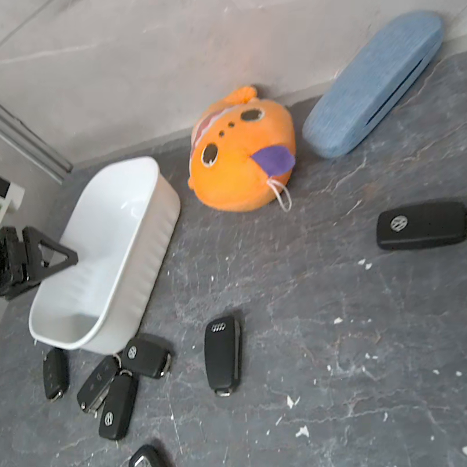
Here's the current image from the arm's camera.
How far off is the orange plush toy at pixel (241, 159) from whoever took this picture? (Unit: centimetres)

~36.5 cm.

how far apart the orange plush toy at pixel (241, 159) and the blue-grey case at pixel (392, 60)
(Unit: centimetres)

~16.9 cm.

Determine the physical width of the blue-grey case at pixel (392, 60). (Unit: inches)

~2.3 in.

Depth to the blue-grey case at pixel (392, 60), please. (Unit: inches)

~14.6 in.

